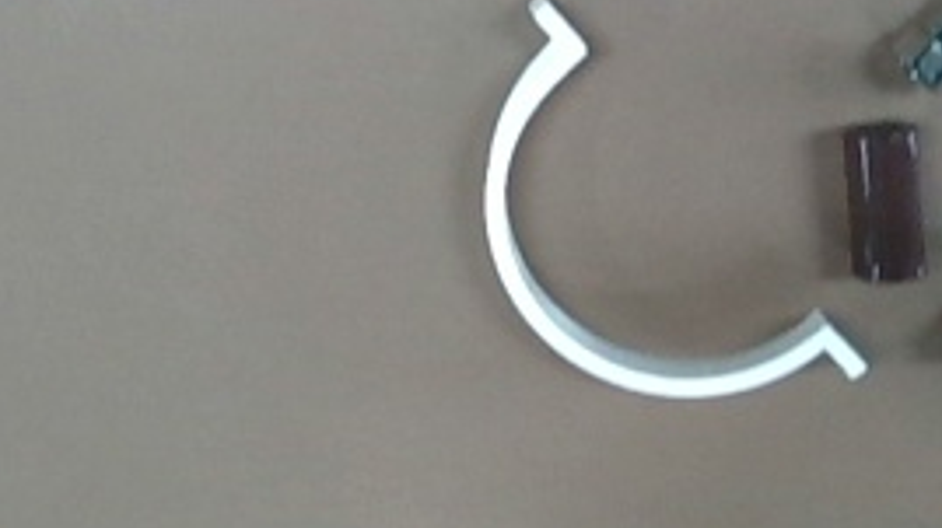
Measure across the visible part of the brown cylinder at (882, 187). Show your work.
Real span: about 6.3 cm
Opposite edges: (878, 122), (888, 279)
Span in pixels = sqrt((888 - 878)^2 + (279 - 122)^2) = 157 px
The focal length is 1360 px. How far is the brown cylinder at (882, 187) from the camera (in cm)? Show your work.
Distance from the camera = focal length * real span / span in pixels = 1360 * 6.3 / 157 = 54.6 cm
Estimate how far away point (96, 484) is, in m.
0.59
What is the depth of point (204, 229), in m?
0.57
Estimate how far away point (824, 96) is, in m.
0.55
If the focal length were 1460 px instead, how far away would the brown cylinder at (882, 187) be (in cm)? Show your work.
Distance from the camera = focal length * real span / span in pixels = 1460 * 6.3 / 157 = 58.6 cm
